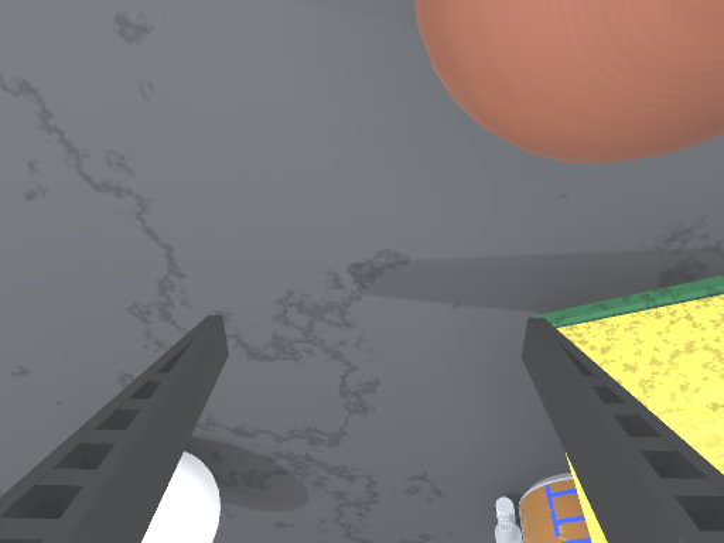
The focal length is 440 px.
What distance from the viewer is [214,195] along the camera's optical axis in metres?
0.123

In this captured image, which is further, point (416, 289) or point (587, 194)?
point (416, 289)

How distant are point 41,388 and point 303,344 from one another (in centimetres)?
12.8

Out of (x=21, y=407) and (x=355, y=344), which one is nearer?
(x=355, y=344)

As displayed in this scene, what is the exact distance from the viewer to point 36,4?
98 mm

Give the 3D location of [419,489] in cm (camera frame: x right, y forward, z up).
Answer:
(2.7, 20.8, -10.3)

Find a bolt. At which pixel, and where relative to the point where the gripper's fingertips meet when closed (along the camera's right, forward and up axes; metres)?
(506,522), offset (0.062, 0.090, -0.097)

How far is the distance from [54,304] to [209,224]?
0.253ft

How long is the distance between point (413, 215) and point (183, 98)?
0.213 ft

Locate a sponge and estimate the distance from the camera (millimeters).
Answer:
(659, 359), 107 millimeters

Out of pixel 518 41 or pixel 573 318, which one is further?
pixel 573 318

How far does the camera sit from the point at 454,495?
0.207m

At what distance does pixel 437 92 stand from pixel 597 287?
73 mm

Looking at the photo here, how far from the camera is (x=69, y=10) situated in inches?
3.86

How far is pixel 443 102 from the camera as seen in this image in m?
0.101

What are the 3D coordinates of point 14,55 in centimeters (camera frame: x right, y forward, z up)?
(-8.4, 10.6, 5.2)

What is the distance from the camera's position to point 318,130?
0.108 meters

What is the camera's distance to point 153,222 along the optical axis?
131 millimetres

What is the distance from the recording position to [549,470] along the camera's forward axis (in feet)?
0.608
